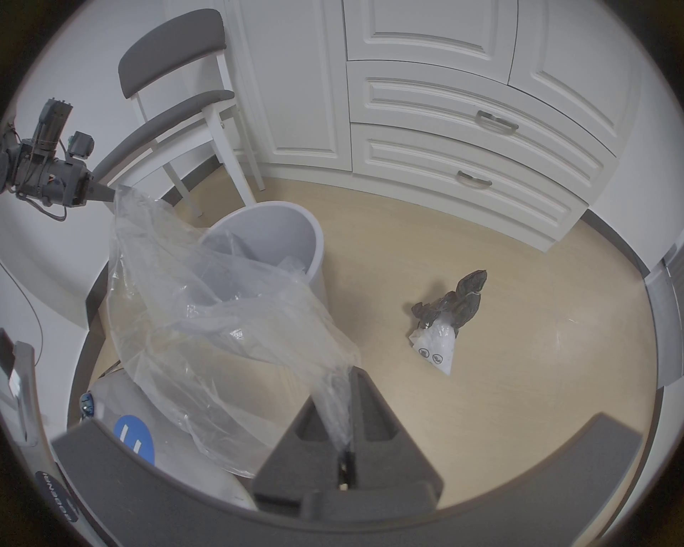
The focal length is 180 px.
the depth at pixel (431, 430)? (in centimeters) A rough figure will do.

28 cm

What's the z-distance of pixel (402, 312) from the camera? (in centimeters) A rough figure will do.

42 cm

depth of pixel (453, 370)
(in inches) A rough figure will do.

13 in

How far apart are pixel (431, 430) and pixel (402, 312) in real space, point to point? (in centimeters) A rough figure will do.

27 cm

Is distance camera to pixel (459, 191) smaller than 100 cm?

yes

